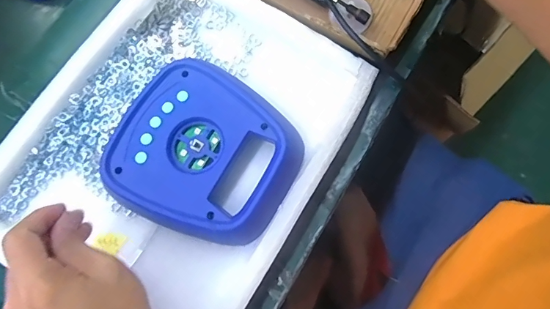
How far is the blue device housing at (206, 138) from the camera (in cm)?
42.0
